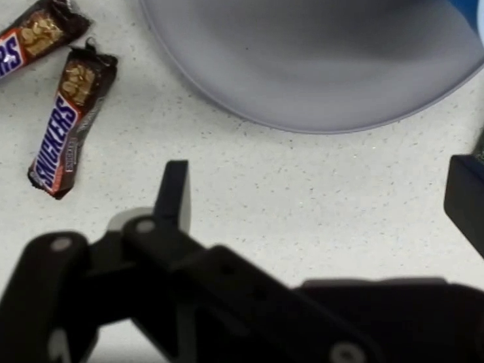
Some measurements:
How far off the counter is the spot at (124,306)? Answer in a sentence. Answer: It's 24.8 cm up.
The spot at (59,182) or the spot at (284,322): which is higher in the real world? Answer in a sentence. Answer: It's the spot at (284,322).
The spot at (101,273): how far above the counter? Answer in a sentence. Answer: It's 24.8 cm up.
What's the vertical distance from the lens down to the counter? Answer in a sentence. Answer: It's 32.3 cm up.
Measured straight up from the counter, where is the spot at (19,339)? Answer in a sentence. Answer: Its height is 27.2 cm.
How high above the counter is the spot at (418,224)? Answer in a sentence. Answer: Its height is 0.0 cm.
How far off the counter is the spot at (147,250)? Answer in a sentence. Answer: Its height is 24.8 cm.
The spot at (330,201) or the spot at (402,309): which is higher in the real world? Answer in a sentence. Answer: It's the spot at (402,309).
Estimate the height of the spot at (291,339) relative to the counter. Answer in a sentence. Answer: Its height is 27.7 cm.
